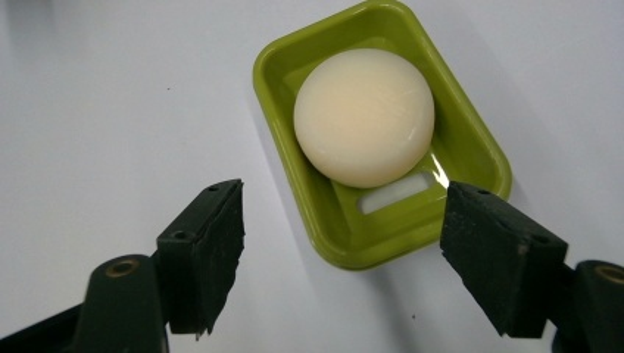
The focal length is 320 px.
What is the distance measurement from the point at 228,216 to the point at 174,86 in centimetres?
17.9

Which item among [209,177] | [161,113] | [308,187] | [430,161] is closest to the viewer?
[308,187]

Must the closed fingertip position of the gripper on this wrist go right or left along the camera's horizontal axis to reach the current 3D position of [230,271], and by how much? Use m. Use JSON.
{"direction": "left", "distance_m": 0.029}

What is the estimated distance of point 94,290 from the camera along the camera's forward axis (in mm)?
58

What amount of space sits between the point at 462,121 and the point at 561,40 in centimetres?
10.1

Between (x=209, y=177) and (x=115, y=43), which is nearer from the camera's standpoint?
(x=209, y=177)

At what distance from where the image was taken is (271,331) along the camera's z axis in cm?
16.4

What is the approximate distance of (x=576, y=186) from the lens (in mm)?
160

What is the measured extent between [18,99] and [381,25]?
0.915 ft

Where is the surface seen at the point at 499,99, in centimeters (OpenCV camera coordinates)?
(10.8, -4.5, 18.1)

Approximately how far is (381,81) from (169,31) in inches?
7.27

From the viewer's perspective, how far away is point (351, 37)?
0.18 meters

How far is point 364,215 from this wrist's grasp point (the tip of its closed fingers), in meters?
0.06

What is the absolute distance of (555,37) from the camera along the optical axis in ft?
0.61

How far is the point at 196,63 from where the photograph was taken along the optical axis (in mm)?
227

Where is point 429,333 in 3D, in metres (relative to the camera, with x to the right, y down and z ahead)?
(0.057, 0.075, 0.152)

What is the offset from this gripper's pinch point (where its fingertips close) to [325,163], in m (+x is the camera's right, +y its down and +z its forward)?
(-0.002, -0.014, 0.034)

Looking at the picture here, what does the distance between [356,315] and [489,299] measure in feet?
0.30

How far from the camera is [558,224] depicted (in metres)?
0.16

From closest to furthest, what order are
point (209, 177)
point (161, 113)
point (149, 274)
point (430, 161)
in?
1. point (149, 274)
2. point (430, 161)
3. point (209, 177)
4. point (161, 113)

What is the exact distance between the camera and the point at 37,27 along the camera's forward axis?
0.27m

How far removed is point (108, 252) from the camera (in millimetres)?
194

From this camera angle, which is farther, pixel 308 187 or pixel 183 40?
pixel 183 40

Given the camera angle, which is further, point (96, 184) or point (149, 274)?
point (96, 184)

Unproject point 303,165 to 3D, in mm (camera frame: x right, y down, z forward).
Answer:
(-3, -6, 155)

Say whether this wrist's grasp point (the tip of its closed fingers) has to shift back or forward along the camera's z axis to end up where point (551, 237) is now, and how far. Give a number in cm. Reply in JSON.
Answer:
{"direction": "back", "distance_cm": 4.6}

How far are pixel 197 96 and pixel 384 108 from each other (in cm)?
13.8
